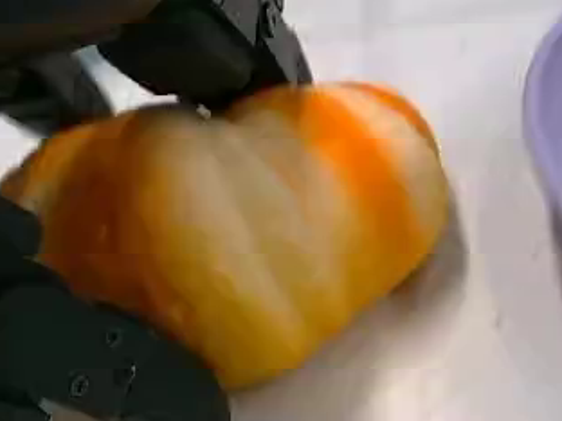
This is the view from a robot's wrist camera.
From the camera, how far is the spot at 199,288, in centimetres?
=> Around 11.8 centimetres.
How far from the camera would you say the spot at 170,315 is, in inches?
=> Roughly 4.7 inches from the viewpoint.
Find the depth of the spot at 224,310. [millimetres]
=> Looks like 120 millimetres.
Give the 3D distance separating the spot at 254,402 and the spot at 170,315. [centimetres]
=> Approximately 3.6 centimetres.
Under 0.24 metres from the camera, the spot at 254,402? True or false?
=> true
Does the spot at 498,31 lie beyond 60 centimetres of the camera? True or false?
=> false
